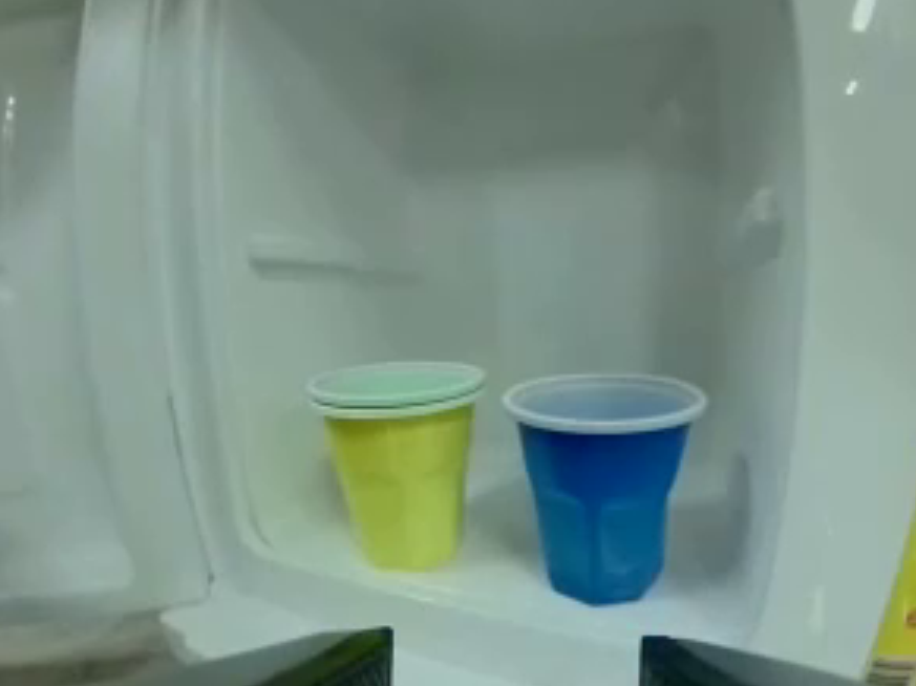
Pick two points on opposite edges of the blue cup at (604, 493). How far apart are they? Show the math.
Real span ~ 9.0 cm
Endpoints: (604, 376), (604, 605)
Span in pixels = 605 - 376 = 229 px
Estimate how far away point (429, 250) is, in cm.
32.1
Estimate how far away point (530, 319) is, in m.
0.302
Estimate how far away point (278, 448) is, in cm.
23.7
